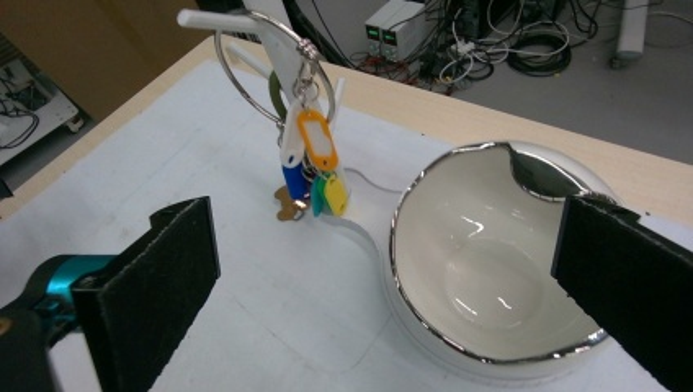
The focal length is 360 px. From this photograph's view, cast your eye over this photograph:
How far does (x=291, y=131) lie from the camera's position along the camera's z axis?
9.38 inches

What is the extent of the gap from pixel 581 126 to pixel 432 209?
3.733ft

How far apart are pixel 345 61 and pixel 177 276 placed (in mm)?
1524

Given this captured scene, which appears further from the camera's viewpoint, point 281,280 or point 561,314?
point 281,280

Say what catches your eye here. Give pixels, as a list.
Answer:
- wire ring [272, 69]

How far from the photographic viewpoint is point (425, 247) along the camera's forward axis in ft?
0.827

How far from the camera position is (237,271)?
328 millimetres

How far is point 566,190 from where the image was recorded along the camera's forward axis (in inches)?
7.12

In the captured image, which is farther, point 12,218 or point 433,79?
point 433,79

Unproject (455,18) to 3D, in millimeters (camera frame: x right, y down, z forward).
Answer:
(441, -718, 1435)

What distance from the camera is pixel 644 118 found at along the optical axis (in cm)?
108.7

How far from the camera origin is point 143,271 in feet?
0.202

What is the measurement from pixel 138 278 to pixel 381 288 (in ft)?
0.804

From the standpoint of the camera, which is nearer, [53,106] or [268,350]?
[268,350]

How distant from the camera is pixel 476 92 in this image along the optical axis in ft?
4.281

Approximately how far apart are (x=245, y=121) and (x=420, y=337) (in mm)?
331

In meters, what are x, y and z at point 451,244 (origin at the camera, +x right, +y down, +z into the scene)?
(0.079, 0.037, 0.267)

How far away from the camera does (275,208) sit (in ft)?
1.182
